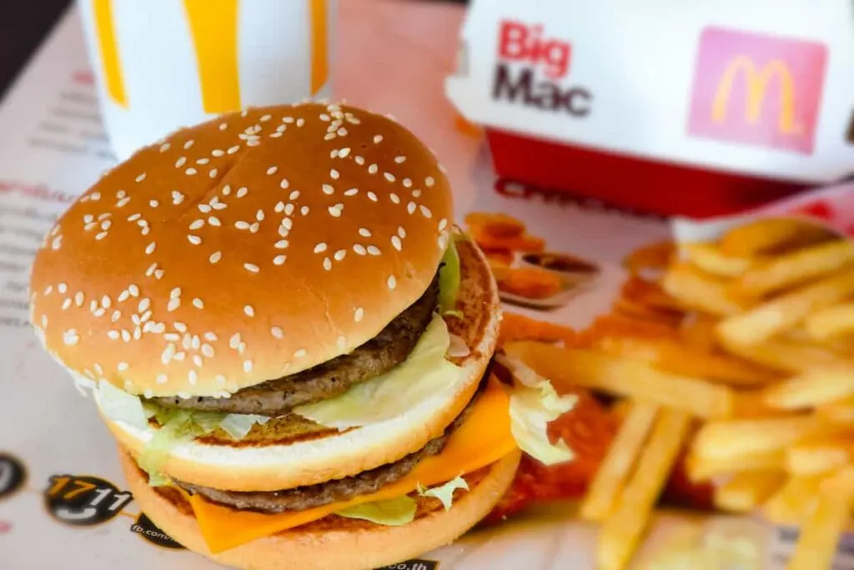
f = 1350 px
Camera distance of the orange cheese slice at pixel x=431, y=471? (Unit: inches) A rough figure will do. Roughly 13 in from the viewpoint.
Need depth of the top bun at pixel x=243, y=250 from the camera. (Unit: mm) 307 mm from the camera.
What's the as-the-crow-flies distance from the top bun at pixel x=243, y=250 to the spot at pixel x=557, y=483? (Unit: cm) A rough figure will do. That's roughly 11 cm.
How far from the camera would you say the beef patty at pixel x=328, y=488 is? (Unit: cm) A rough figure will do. About 32 cm.
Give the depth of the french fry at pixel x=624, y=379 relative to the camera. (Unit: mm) The depth is 362 mm.
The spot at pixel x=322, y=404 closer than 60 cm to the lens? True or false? True
